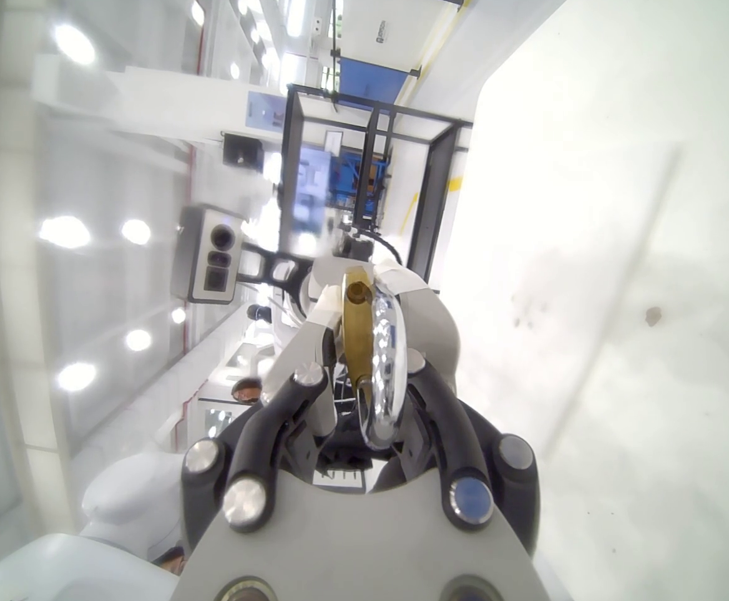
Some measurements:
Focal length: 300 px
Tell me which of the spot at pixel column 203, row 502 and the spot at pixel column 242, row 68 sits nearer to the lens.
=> the spot at pixel column 203, row 502
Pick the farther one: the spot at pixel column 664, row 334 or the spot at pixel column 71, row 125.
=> the spot at pixel column 71, row 125
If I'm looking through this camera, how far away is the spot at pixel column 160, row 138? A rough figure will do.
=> 4.1m
